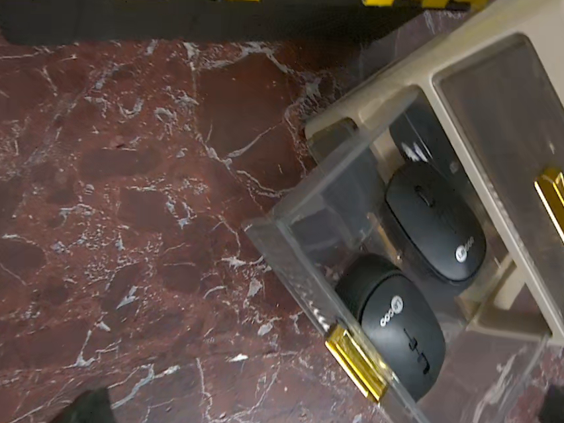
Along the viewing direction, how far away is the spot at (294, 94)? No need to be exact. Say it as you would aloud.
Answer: four hundred one millimetres
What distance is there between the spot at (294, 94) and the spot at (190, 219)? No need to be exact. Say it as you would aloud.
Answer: one hundred forty-one millimetres
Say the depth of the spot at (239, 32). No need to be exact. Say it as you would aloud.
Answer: three hundred fifty-two millimetres
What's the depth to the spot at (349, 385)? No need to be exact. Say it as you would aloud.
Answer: four hundred one millimetres
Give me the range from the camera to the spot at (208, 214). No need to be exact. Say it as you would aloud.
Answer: three hundred fifty-nine millimetres
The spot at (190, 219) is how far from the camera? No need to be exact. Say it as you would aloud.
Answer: three hundred fifty-two millimetres
